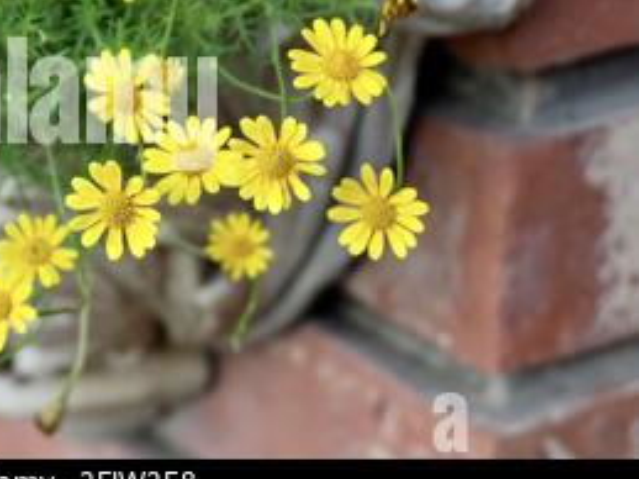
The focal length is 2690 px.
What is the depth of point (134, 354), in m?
0.774
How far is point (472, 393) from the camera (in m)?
0.732
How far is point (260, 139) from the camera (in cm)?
57.0
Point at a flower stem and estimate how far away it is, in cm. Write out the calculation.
Position in the image: (80, 359)
Edges: (50, 435), (90, 265)
Size in pixels = sqrt((90 - 50)^2 + (435 - 265)^2) = 175 px
Physical size: about 4.3 cm
Distance = focal length * physical size / size in pixels = 2690 * 4.3 / 175 = 66.1 cm
